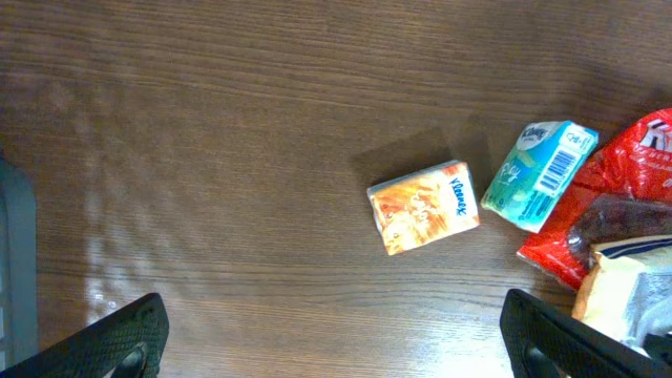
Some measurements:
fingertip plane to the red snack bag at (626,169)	16.1 cm
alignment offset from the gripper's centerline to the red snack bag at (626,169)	21.5 cm right, 2.5 cm down
